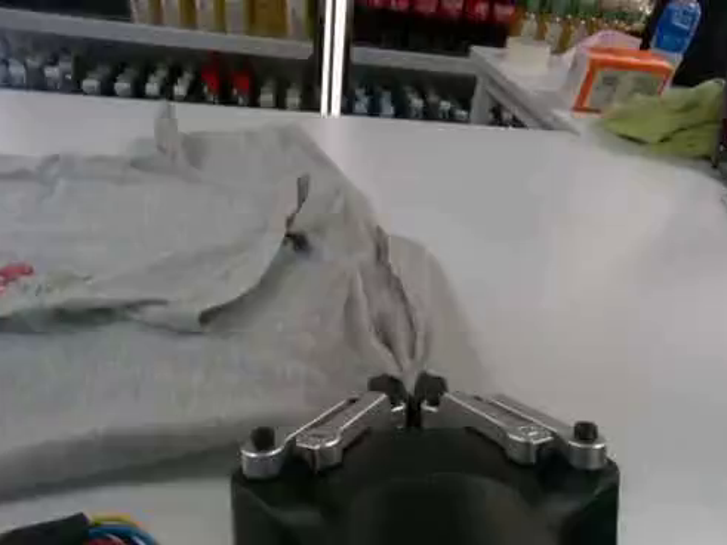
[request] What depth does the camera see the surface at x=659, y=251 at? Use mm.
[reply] Roughly 432 millimeters.
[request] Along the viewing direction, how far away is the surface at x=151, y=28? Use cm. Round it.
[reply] Roughly 120 centimeters.
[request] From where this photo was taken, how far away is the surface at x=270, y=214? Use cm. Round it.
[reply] Roughly 39 centimeters.
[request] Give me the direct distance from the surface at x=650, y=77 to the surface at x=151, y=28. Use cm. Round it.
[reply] Roughly 109 centimeters.
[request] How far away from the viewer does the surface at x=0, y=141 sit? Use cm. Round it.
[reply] Roughly 47 centimeters.
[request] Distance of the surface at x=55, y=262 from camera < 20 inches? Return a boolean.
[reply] True
